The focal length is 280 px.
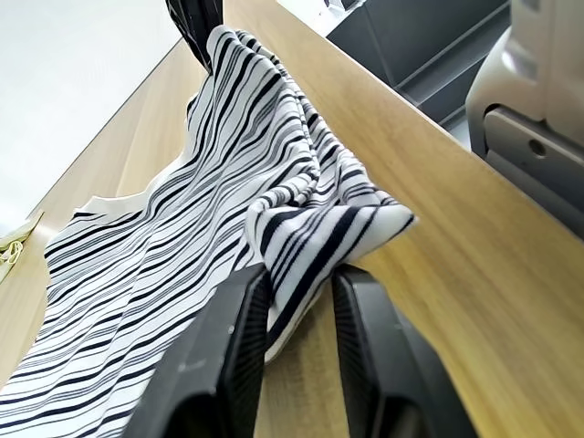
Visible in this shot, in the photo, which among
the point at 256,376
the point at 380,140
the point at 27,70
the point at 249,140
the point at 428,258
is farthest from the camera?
the point at 27,70

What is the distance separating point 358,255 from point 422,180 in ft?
0.183

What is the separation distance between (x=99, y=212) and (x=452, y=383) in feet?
0.965

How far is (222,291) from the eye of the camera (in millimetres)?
72

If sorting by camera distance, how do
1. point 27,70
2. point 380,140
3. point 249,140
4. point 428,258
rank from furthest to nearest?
point 27,70 → point 249,140 → point 380,140 → point 428,258

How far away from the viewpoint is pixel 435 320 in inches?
3.43

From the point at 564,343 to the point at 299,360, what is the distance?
7.9cm

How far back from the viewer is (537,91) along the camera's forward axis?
9.4 centimetres

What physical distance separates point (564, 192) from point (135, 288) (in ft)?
0.742

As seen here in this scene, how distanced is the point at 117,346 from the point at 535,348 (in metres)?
0.190

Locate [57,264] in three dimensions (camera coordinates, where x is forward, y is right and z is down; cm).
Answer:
(25.6, -22.2, 2.3)

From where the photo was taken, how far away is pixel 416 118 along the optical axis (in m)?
0.132

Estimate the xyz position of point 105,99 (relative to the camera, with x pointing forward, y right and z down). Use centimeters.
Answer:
(71.2, -49.4, -35.9)

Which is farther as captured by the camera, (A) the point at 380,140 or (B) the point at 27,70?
(B) the point at 27,70

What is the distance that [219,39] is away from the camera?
176mm

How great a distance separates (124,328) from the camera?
0.164 meters

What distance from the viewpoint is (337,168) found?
0.380 feet

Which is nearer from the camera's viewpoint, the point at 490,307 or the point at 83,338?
the point at 490,307

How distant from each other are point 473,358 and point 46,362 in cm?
27.2

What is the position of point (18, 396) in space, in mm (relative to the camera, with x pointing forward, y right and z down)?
(194, -201, 114)

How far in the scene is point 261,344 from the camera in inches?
3.00

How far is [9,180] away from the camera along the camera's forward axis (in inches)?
29.10

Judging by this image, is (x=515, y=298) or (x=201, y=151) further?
(x=201, y=151)
